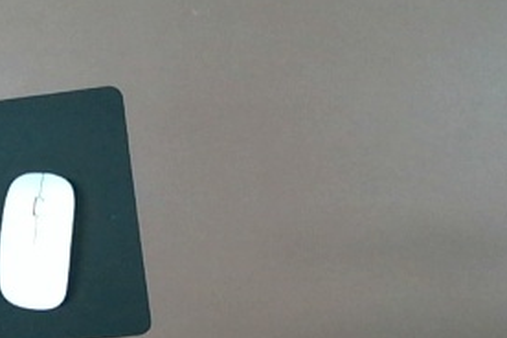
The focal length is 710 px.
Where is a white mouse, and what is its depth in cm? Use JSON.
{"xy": [41, 197], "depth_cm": 58.2}
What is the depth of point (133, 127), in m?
0.589
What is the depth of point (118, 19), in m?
0.580
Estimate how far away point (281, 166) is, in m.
0.589
